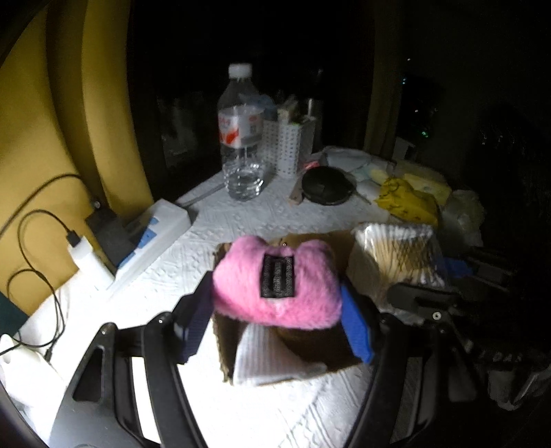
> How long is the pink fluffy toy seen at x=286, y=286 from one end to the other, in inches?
It's about 2.6 inches long.
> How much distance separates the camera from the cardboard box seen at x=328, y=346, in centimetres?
18.7 centimetres or so.
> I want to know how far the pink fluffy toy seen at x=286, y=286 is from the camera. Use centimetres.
The pink fluffy toy seen at x=286, y=286 sits about 9.5 centimetres away.
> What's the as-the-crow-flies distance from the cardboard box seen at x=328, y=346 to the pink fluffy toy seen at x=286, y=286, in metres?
approx 0.143 metres
